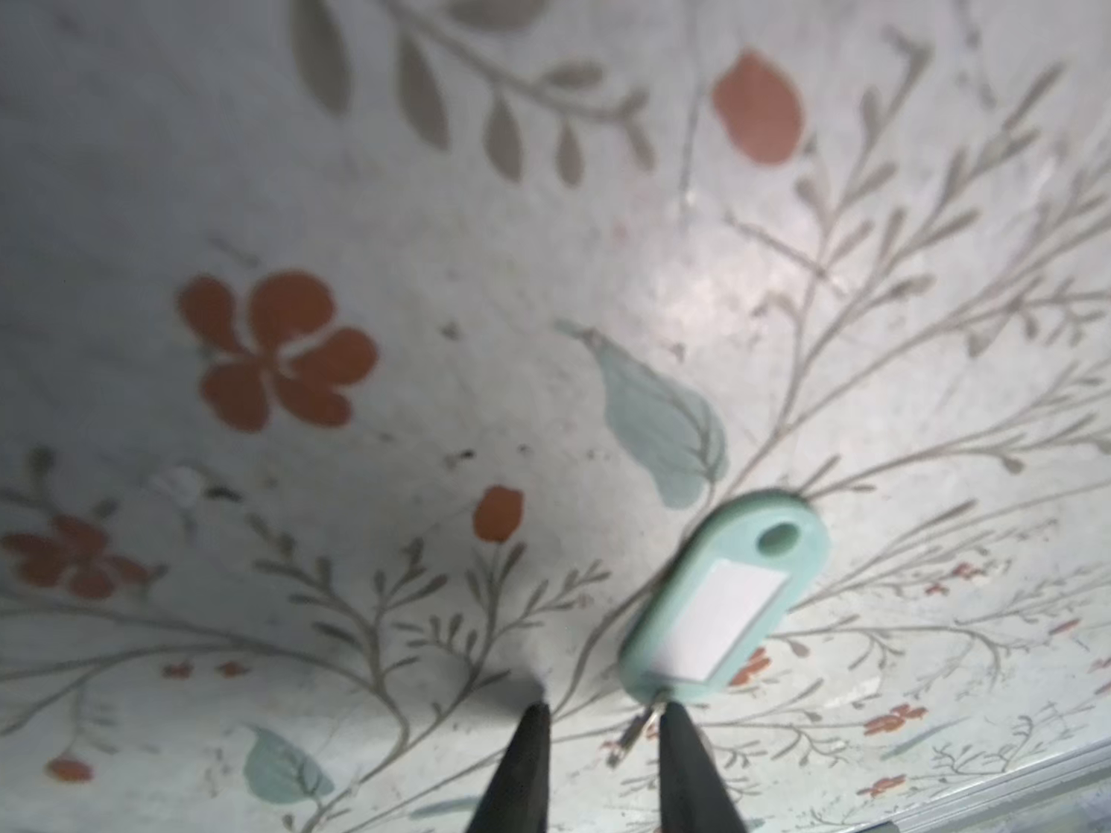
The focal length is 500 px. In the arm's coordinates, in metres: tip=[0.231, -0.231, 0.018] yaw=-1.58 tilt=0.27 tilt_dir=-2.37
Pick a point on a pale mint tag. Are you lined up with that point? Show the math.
Pale mint tag: at (726, 600)
Going straight down, the gripper lands at: (589, 698)
Error right in the image ~ 0.024 m
Error up in the image ~ 0.027 m
Image right, in the arm's axes = (cos(yaw), sin(yaw)) = (cos(-1.58), sin(-1.58)) = (-0.009, -1.000)
Image up, in the arm's axes = (-sin(yaw), cos(yaw)) = (1.000, -0.009)
Move = error right * image right + error up * image up = 0.024 * (-0.009, -1.000) + 0.027 * (1.000, -0.009) = (0.027, -0.024) m
Goal = tip + move = (0.231, -0.231) + (0.027, -0.024) = (0.258, -0.255) m
Length of the move = sqrt(0.027**2 + (-0.024)**2) = 0.036 m
Lined up (within 0.02 m)? 0.036 >= 0.02, so no
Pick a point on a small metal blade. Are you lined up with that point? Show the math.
Small metal blade: at (632, 735)
Going straight down, the gripper lands at: (589, 698)
Error right in the image ~ 0.009 m
Error up in the image ~ -0.016 m
Image right, in the arm's axes = (cos(yaw), sin(yaw)) = (cos(-1.58), sin(-1.58)) = (-0.009, -1.000)
Image up, in the arm's axes = (-sin(yaw), cos(yaw)) = (1.000, -0.009)
Move = error right * image right + error up * image up = 0.009 * (-0.009, -1.000) + (-0.016) * (1.000, -0.009) = (-0.016, -0.009) m
Goal = tip + move = (0.231, -0.231) + (-0.016, -0.009) = (0.215, -0.240) m
Length of the move = sqrt((-0.016)**2 + (-0.009)**2) = 0.018 m
Lined up (within 0.02 m)? 0.018 < 0.02, so yes
